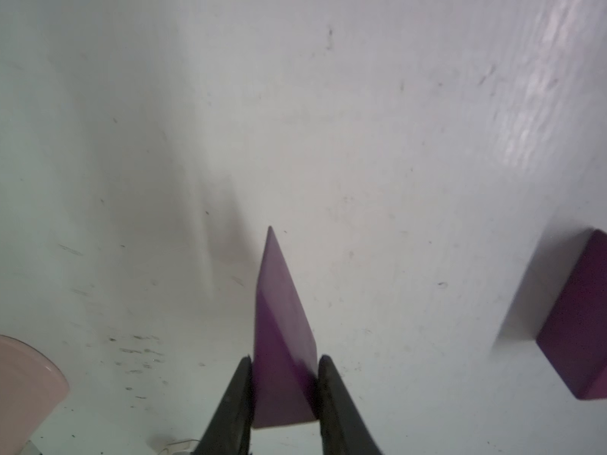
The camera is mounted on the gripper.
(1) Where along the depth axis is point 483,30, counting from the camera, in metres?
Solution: 0.089 m
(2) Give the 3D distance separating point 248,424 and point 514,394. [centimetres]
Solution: 16.9 cm
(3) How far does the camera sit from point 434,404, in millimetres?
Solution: 177 mm
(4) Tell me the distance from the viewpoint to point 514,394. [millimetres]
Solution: 162 mm
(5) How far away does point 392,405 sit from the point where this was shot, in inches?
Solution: 7.2 in
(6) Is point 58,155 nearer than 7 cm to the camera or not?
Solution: nope
